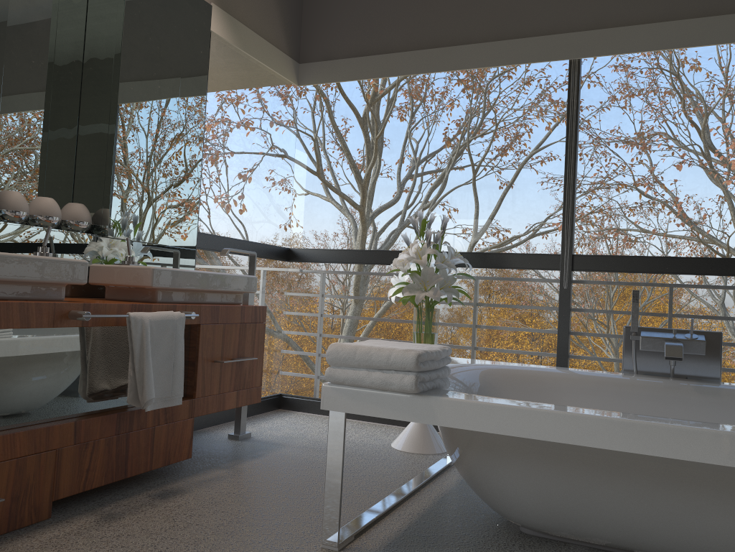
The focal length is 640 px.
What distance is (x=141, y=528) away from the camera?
2043mm

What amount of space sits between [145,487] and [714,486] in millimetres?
1961

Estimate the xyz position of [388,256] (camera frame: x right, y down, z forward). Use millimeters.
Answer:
(133, -84, 4009)

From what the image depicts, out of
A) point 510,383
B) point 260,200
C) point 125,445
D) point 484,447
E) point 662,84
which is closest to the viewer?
point 484,447

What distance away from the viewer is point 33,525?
6.62 feet

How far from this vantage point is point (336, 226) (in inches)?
260

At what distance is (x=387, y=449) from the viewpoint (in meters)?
3.30

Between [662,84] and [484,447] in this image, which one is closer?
[484,447]

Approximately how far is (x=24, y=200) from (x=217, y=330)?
932mm

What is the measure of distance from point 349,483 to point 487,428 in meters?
1.07

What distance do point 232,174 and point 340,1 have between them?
7.36ft

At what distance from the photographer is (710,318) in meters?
6.07

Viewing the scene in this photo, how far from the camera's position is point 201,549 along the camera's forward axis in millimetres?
1907

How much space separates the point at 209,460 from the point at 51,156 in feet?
5.03

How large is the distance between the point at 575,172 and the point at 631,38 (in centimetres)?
77

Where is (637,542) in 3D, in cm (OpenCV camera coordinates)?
(83, 83, 195)

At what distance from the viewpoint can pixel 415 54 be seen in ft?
13.0

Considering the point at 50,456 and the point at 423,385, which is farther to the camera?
the point at 50,456

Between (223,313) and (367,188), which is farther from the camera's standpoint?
(367,188)

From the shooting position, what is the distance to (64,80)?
288 centimetres

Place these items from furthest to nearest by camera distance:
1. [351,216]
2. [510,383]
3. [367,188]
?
[351,216] > [367,188] > [510,383]

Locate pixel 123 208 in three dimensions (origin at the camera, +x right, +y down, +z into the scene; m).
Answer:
(-1.12, -0.28, 2.91)

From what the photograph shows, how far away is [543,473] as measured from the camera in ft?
6.41
